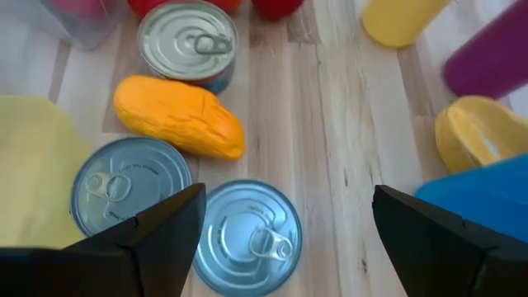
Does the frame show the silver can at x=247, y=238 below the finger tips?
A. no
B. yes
B
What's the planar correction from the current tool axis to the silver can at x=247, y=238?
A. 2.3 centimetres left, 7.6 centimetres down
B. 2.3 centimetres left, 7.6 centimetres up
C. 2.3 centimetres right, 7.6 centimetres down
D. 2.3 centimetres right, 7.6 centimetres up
A
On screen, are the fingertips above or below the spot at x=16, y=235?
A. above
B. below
A
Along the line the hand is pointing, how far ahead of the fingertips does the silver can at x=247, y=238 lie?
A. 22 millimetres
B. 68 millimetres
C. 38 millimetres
B
